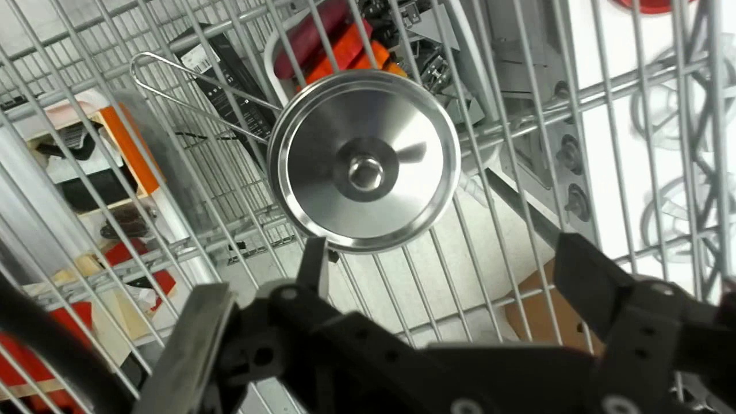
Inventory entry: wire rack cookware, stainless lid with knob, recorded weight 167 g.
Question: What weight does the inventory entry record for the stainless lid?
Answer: The recorded weight is 167 g.

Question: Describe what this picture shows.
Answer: A black gripper is seen from above near a shiny round metal lid with a central knob on a wire rack, with assorted items visible below through the wires.

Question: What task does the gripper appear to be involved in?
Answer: It seems to be reaching towards cookware on a wire rack, perhaps to pick it up or set it down.

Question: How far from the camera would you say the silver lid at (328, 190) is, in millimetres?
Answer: 230

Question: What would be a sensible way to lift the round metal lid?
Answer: Grip it by the knob in the middle and lift it straight up, keeping it level.

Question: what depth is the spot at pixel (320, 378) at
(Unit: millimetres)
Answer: 96

